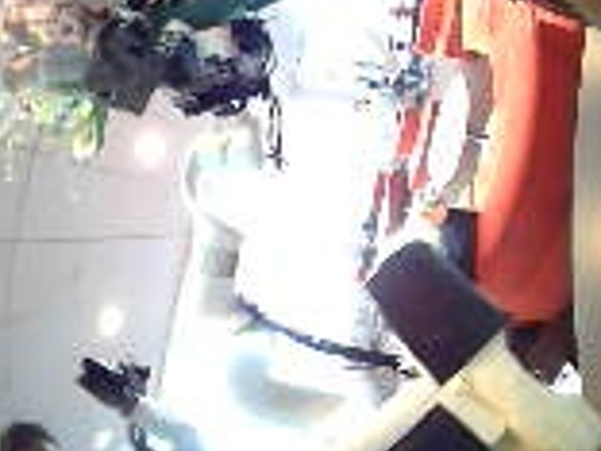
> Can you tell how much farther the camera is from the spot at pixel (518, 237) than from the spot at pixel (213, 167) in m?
Looks like 0.361m.
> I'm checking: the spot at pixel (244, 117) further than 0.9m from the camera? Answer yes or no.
no
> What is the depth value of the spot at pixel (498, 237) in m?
0.893m, roughly.
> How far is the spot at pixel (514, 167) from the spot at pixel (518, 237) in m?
My estimate is 0.233m.
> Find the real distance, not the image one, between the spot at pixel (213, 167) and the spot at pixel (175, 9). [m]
Roughly 0.302m in a straight line.
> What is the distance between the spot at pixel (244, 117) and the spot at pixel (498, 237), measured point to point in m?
About 0.905m, straight-line.
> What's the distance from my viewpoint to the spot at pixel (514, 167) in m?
Around 0.813m.
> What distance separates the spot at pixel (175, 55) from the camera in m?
That's 0.235m.
